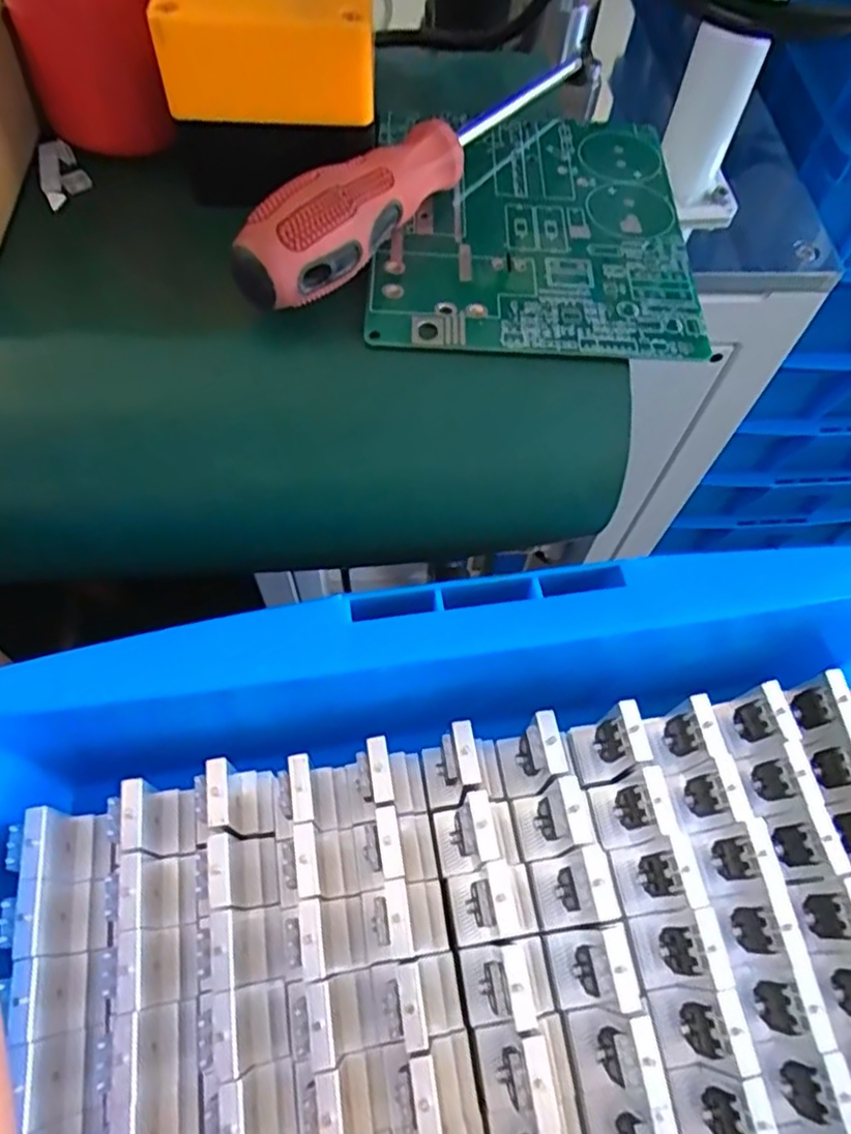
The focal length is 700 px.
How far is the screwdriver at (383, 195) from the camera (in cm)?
26.5
